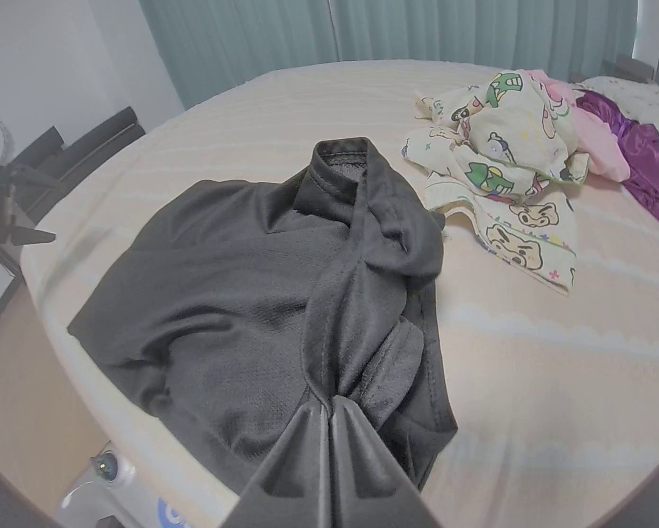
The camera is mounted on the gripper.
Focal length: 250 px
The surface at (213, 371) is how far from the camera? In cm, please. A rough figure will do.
Roughly 12 cm from the viewpoint.
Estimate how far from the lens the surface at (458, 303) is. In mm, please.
Around 148 mm.
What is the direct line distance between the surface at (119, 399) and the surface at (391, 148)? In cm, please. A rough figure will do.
About 38 cm.
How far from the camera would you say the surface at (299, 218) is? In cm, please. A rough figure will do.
Its depth is about 17 cm.
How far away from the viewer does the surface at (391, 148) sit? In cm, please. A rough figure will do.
29 cm from the camera.
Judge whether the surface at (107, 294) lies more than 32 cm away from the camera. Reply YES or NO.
NO.
